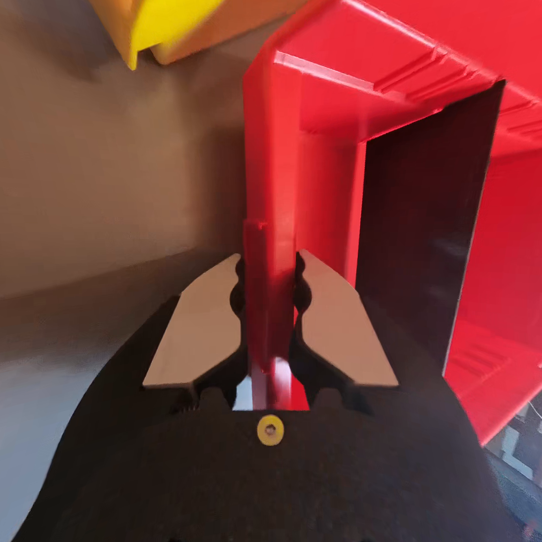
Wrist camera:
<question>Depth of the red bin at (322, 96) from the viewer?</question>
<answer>That's 4.1 inches.</answer>
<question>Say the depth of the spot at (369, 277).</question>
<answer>About 7.0 inches from the camera.</answer>
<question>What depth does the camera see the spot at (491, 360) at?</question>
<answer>Approximately 8.6 inches.</answer>
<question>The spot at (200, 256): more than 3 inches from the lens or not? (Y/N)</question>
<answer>Y.</answer>
